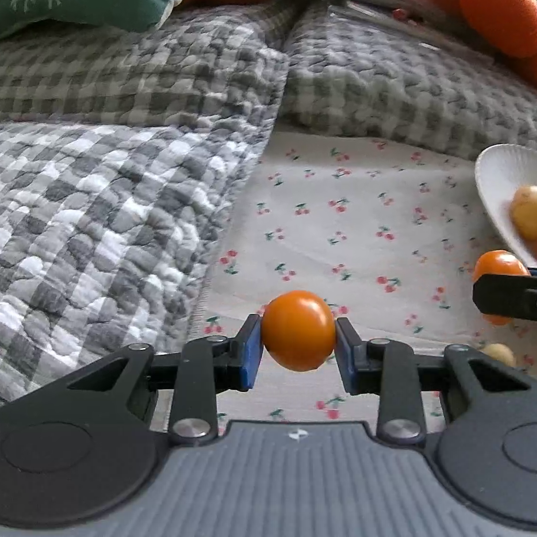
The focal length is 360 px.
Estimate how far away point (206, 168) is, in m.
0.23
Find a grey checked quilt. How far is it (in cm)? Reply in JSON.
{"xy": [68, 212], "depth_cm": 16.9}
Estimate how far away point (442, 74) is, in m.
0.34
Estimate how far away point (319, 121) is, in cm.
32.7
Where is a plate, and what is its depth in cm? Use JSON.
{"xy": [499, 164], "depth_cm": 30.6}
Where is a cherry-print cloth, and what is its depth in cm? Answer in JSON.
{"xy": [356, 221], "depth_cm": 27.7}
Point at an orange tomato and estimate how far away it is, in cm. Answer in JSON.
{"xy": [299, 330], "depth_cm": 13.7}
